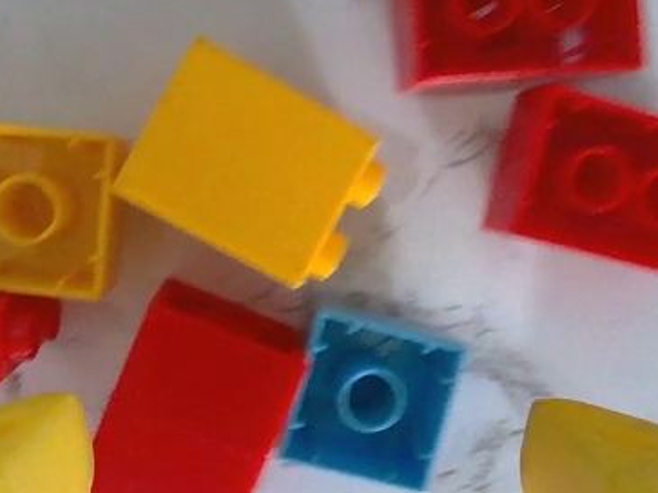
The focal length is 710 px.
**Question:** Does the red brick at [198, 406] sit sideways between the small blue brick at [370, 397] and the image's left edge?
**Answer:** Yes

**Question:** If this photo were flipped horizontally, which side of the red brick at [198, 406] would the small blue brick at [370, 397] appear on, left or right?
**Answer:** Left

